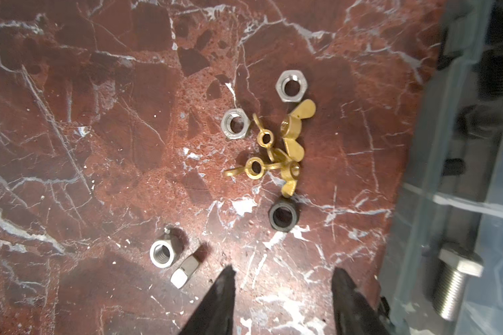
**Question:** Which side of the black nut at (283, 212), right or left in the camera view, faces away from the silver screw at (463, 262)?
A) right
B) left
**Answer:** B

**Question:** If the image were wrongly displayed as its mirror image, which way would one look from the silver screw at (463, 262) to find the black nut at (283, 212), right or left?
A) left
B) right
**Answer:** B

**Question:** Which side of the photo, top or bottom, should a crop start from so that the large grey hex nut at (290, 75) disappears before the black nut at (283, 212)?
A) bottom
B) top
**Answer:** B

